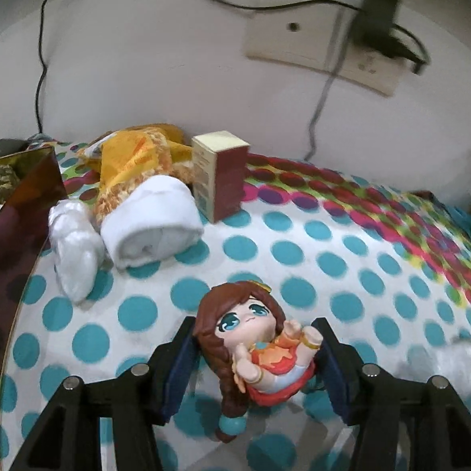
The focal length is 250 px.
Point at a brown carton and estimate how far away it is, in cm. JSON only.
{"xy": [223, 175], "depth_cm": 15.8}
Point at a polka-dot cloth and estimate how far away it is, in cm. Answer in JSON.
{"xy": [299, 251], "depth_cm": 18.3}
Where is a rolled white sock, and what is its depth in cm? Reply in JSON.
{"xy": [151, 219], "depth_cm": 12.6}
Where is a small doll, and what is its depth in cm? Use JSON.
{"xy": [255, 340], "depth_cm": 9.1}
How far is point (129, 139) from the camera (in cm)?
16.6
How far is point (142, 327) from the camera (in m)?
0.12
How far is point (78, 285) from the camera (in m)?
0.12
